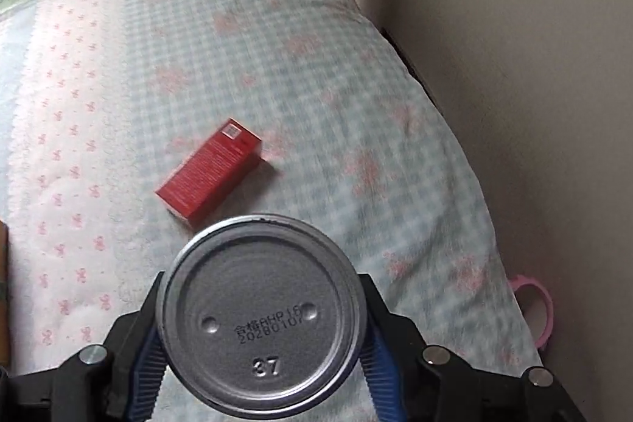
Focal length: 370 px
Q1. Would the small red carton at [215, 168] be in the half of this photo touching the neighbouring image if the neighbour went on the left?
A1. Yes

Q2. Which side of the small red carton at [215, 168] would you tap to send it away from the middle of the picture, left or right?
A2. Right

